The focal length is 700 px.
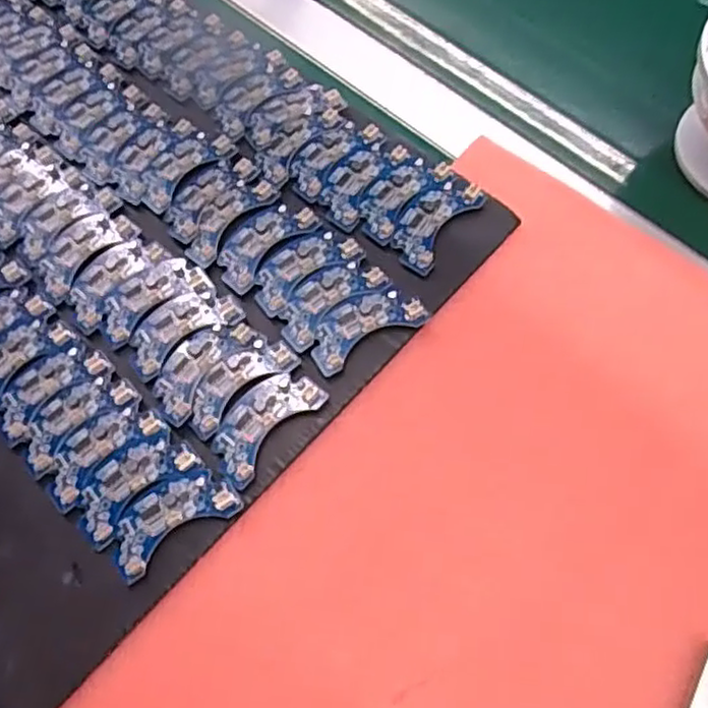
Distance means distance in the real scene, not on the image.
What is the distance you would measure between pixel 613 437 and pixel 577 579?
0.252 feet

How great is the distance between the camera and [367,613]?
13.22 inches

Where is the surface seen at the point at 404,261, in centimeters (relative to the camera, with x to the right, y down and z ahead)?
(2.8, -5.2, 39.6)

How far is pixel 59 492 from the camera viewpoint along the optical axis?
351mm

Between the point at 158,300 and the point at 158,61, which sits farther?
the point at 158,61

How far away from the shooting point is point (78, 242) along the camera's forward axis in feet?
1.355

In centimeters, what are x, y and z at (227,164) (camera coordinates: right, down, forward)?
(-7.7, -11.5, 42.8)

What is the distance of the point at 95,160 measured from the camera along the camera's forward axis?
0.436 meters

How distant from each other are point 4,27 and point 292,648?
447 millimetres

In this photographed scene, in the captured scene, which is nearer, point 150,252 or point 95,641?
point 95,641

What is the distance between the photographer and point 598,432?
0.374m

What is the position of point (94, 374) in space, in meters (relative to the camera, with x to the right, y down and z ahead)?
(-0.139, 0.011, 0.377)

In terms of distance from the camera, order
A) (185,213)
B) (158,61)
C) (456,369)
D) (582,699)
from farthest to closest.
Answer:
(158,61), (185,213), (456,369), (582,699)

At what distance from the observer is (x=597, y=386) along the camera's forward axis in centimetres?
38.1

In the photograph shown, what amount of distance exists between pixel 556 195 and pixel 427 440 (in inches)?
6.67

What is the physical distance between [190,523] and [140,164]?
0.734ft

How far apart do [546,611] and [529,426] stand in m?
0.092

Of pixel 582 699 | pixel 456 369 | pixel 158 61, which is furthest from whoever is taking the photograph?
pixel 158 61

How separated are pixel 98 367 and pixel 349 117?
21.3 cm

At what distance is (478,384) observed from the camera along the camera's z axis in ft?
1.236

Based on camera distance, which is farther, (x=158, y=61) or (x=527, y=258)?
(x=158, y=61)

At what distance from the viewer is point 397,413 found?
0.370m

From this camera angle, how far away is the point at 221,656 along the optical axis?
331 mm
